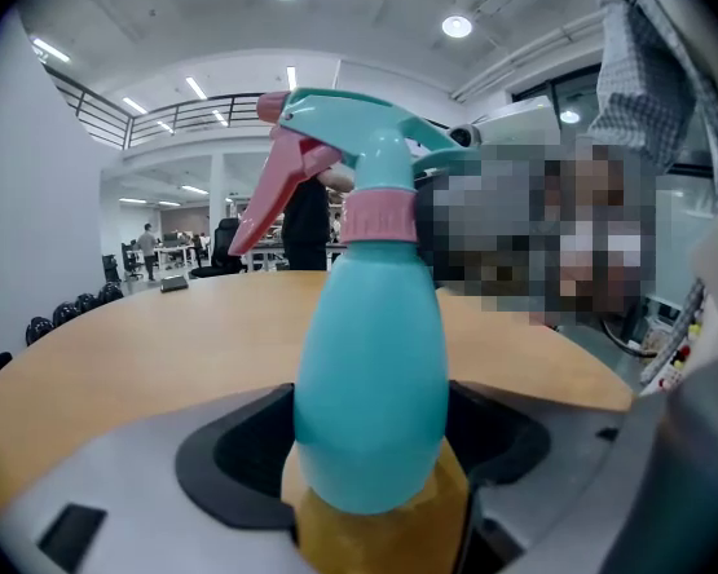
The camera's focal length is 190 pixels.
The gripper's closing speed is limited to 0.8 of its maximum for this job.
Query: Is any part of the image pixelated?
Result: Yes, a patch on the right side of the image is blurred into large square blocks.
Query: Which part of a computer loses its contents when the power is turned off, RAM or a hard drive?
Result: RAM
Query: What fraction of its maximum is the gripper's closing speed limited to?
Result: It is limited to 0.8 of its maximum.
Query: Which one is more distant from the lens: the spot at pixel <265, 207> or the spot at pixel <356, 120>?
Result: spot at pixel <265, 207>
Query: Depth to the pink collar at <375, 215>, please. Give it in centimeters. Just the number.
Result: 6.6
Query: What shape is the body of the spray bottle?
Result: It is a smooth, rounded shape that is narrower at the neck and wider lower down.
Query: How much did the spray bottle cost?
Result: The photo doesn't show what the spray bottle cost, so I can't tell.
Query: Report the point-to-point distance between the pink collar at <375, 215> and the spot at pixel <413, 360>. Give it in centimeters. Just the number.
Result: 5.2
